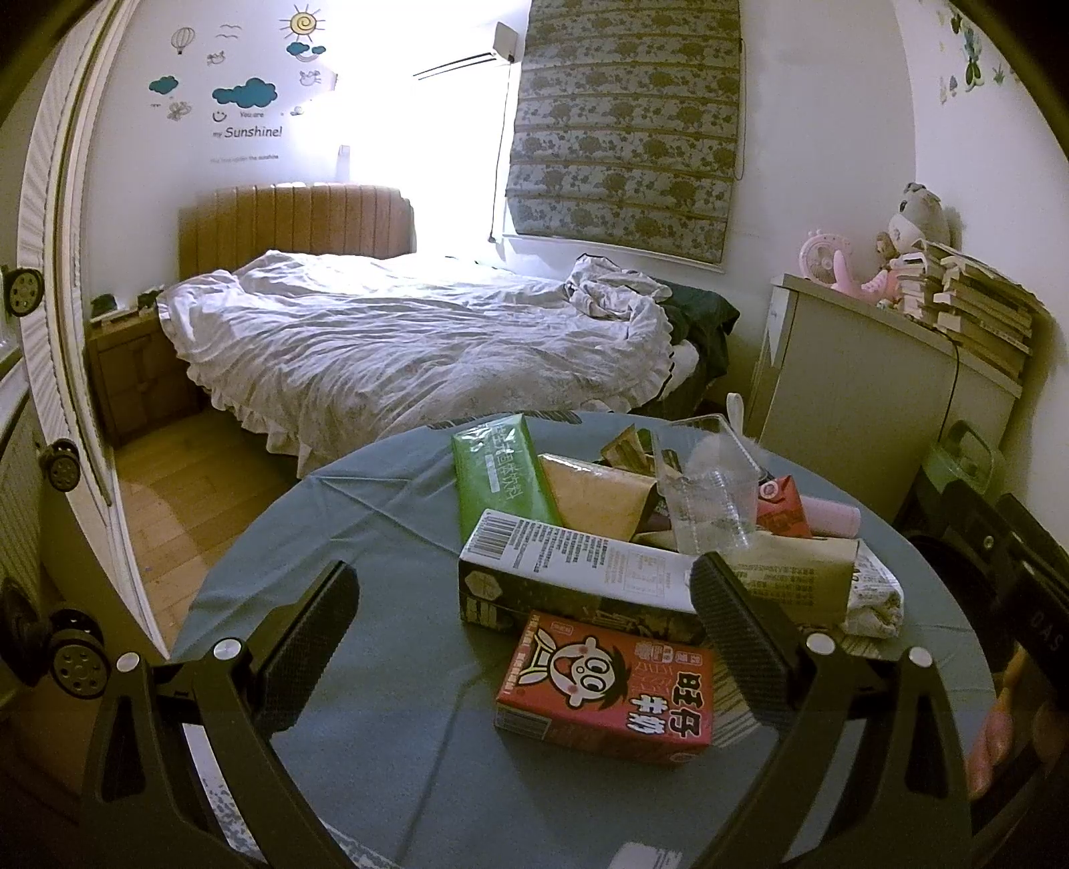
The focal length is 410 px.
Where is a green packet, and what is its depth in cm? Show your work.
Position in the image: (498, 472)
Opposite edges: (456, 484), (543, 468)
Size in pixels = √((543 - 456)² + (484 - 468)²) = 88 px
Real size ≈ 6.2 cm
Distance from the camera = focal length × real size / size in pixels = 410 × 6.2 / 88 = 28.9 cm
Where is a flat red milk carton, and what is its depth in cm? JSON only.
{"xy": [605, 679], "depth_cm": 14.1}
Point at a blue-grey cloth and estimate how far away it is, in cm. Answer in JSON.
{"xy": [375, 535], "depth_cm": 23.9}
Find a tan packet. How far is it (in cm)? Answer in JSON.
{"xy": [595, 495], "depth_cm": 24.0}
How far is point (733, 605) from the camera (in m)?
0.081
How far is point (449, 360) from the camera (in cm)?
72.5
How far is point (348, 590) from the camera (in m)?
0.097
